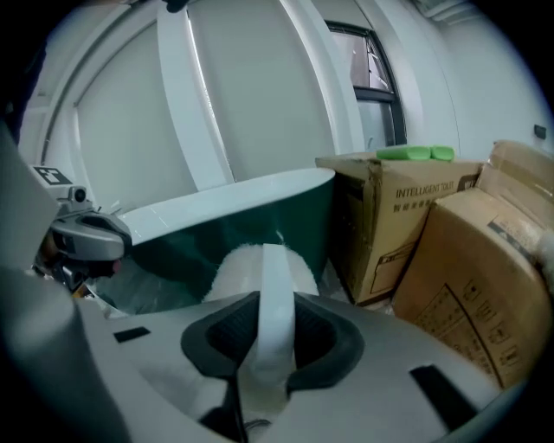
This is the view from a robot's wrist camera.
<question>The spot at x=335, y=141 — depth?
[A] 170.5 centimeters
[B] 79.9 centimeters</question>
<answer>[B] 79.9 centimeters</answer>
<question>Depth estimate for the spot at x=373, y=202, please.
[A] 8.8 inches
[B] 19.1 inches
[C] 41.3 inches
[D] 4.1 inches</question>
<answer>[A] 8.8 inches</answer>
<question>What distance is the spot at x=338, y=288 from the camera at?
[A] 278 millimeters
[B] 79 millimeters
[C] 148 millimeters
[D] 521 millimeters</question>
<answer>[D] 521 millimeters</answer>
